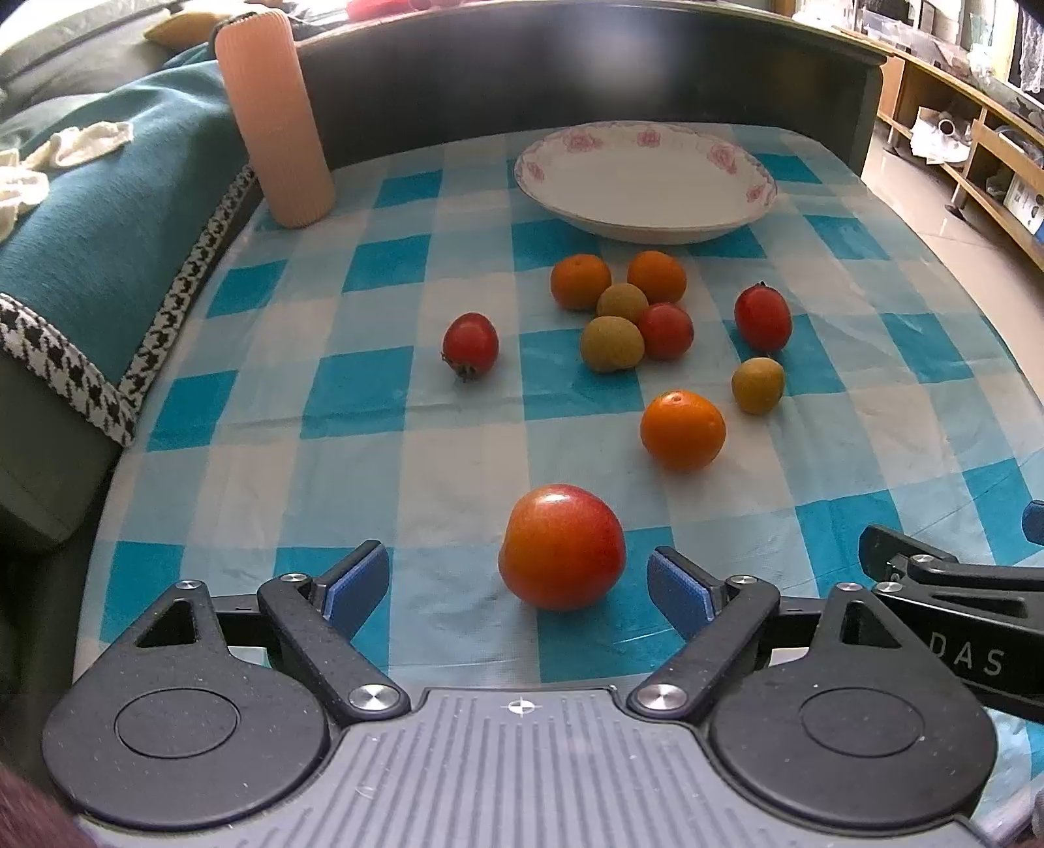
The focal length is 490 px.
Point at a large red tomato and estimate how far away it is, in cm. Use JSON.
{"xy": [563, 552], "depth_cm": 14.8}
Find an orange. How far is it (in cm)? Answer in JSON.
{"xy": [683, 428], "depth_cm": 18.2}
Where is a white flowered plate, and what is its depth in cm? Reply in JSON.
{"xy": [628, 181], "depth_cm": 32.5}
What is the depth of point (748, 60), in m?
0.320
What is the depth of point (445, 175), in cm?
37.4
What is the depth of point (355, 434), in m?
0.225
